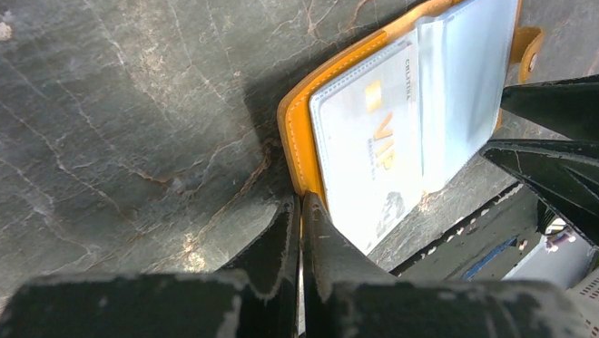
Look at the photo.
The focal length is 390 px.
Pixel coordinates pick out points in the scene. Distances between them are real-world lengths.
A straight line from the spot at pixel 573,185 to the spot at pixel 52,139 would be 222 mm long.
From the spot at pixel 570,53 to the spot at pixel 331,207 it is 252 mm.
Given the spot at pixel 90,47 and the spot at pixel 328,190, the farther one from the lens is the spot at pixel 328,190.
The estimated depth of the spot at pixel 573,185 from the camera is 195 mm.
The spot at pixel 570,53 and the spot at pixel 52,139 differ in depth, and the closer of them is the spot at pixel 52,139.
